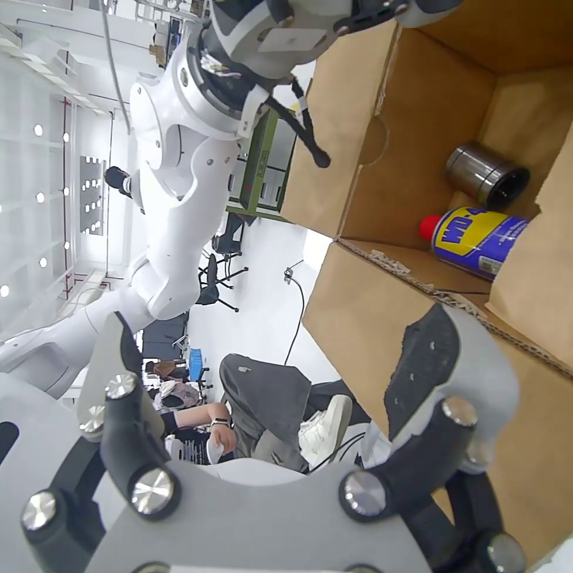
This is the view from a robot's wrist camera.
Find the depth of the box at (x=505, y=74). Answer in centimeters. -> It's about 28.9 centimeters away.
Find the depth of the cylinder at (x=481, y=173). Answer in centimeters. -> It's about 27.6 centimeters away.
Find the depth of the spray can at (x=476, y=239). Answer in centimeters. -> It's about 26.7 centimeters away.
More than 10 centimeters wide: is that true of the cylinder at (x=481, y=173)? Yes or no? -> No.
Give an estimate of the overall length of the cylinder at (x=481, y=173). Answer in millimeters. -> It comes to about 84 millimeters.
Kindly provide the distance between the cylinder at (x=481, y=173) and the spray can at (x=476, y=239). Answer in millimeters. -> I get 74 millimeters.
